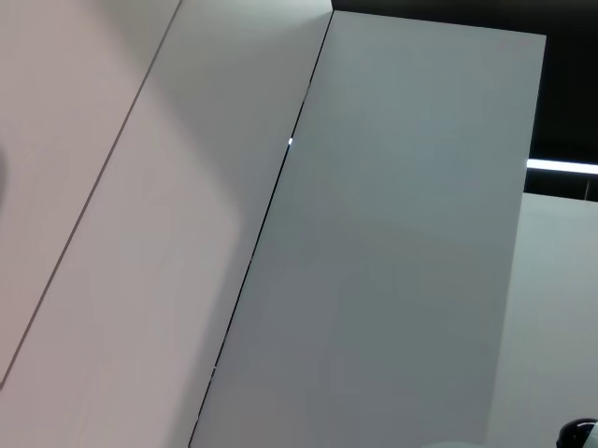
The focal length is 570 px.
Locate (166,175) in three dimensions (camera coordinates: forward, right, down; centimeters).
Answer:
(66.6, -14.7, -5.9)

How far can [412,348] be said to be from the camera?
824mm

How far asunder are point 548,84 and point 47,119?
298.0cm

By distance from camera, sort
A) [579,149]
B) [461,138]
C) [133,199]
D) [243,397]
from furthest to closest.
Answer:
[579,149] → [461,138] → [243,397] → [133,199]

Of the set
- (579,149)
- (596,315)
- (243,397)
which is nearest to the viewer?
(243,397)

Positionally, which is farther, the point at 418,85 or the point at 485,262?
the point at 418,85

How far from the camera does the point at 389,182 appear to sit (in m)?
0.946

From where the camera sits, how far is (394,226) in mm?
911

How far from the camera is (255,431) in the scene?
2.680 ft

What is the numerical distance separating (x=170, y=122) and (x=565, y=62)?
268.2 centimetres

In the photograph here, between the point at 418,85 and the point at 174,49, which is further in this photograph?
the point at 418,85

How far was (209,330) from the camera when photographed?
32.82 inches

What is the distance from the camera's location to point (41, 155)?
484mm

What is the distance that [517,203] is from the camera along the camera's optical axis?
893 millimetres

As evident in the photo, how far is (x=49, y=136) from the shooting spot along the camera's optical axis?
488 mm

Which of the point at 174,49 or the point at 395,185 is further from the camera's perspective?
the point at 395,185

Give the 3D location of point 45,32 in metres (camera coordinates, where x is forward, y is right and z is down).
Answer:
(0.468, -0.201, -0.158)

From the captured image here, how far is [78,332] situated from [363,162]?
0.569 m

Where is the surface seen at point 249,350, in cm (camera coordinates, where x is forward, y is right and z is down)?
(87.1, -6.7, 19.0)

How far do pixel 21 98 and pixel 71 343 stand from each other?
238 mm

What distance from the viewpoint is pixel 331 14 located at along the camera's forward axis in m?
1.126

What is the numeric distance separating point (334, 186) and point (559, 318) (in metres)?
1.711

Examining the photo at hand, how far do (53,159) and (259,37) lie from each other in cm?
43.8
